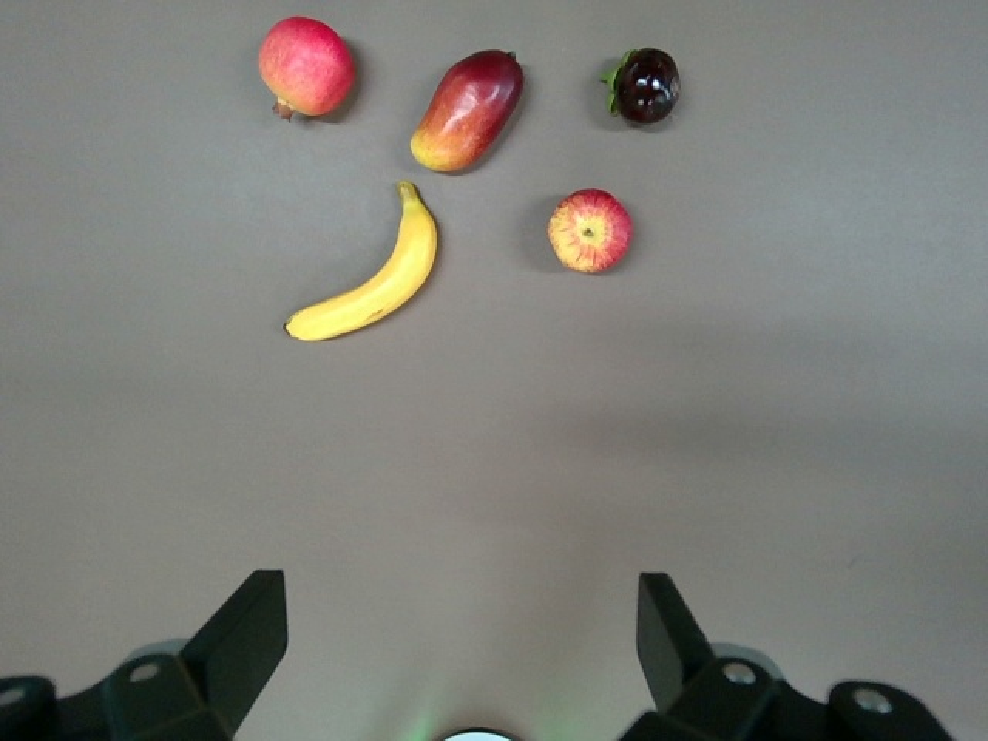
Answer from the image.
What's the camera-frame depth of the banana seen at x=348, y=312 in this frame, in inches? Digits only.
22.8

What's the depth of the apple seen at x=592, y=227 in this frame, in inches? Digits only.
20.7

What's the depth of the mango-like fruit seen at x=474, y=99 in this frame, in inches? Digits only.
20.3

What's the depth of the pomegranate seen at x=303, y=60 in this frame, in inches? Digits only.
20.0

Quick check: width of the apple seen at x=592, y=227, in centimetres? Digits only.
7.1

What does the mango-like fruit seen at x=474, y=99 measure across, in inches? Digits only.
2.7

